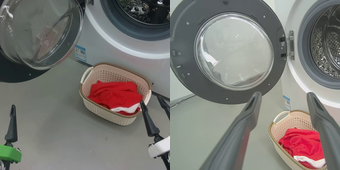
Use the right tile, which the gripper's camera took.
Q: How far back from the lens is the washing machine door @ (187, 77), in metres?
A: 0.485 m
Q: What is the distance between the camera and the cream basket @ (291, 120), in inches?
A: 24.2 in
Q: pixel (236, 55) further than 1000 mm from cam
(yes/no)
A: no
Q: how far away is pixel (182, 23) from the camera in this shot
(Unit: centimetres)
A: 42.9 cm
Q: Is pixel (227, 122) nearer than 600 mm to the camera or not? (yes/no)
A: no
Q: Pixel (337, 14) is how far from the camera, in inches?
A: 24.8 in
